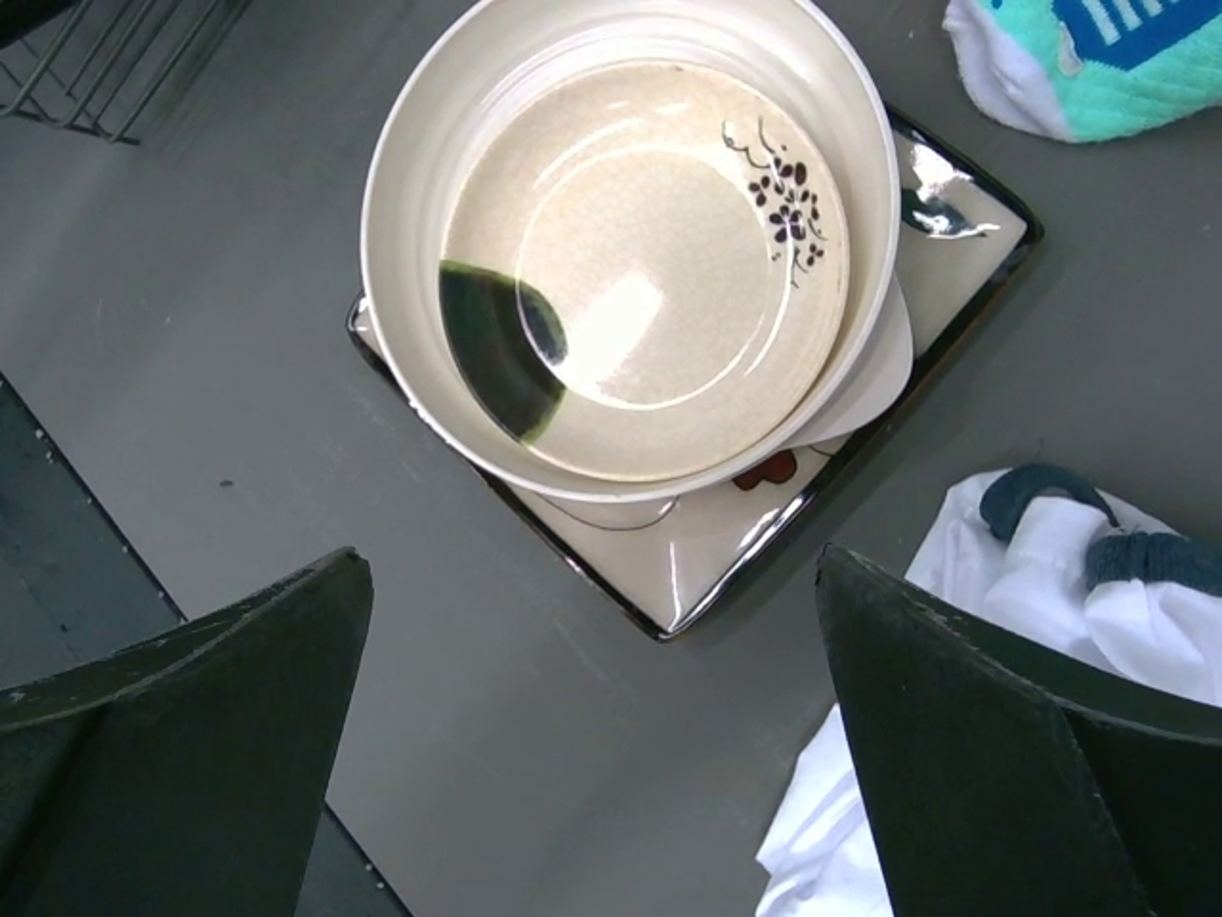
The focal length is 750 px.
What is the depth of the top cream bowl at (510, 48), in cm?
27.4
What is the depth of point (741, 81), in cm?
26.8
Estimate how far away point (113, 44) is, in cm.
42.1
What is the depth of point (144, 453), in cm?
39.9
